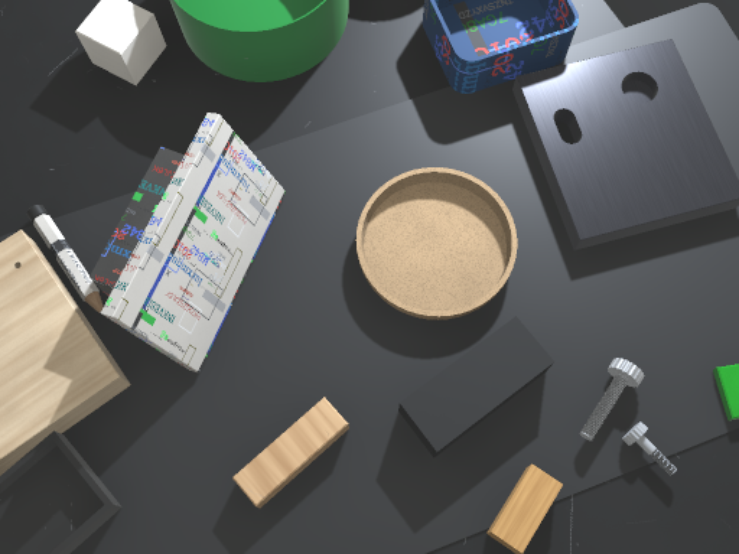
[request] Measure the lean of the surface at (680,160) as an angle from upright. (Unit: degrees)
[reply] roughly 90°
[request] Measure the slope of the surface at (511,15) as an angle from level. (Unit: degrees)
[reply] roughly 0°
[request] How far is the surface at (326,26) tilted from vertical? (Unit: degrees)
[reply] roughly 1°
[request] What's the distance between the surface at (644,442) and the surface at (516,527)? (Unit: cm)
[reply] roughly 8.8 centimeters
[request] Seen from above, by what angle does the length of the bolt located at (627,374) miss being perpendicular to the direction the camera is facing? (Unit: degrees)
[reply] roughly 54°
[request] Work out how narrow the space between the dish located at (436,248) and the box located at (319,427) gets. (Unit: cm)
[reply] roughly 6.7 centimeters
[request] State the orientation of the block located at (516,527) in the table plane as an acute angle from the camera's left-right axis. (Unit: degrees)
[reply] roughly 56°
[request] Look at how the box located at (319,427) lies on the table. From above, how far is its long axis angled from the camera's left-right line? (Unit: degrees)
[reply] roughly 42°
